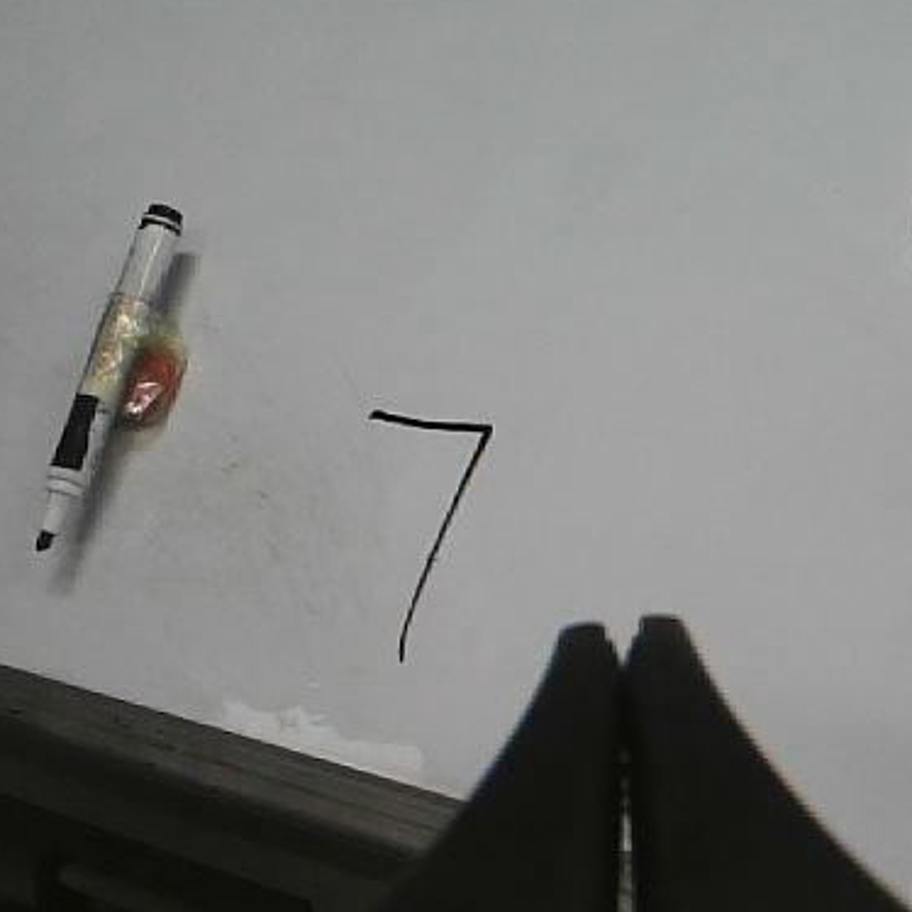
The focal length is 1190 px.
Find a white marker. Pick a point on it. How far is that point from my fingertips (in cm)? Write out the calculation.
Where the fingertips would meet: pixel (628, 711), depth ≈ 11.7 cm
White marker: pixel (128, 320), depth ≈ 45.5 cm
Forward = object depth - fingertip depth = 45.5 - 11.7 = 33.8 cm
Right of the fingertips ≈ -18.8 cm
Down from the fingertips ≈ -5.7 cm
Total distance = √(forward² + right² + down²) = √(33.8² + (-18.8)² + (-5.7)²) = 39.1 cm
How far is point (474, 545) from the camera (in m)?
0.394
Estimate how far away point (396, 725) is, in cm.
38.1
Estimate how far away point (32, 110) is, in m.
0.550
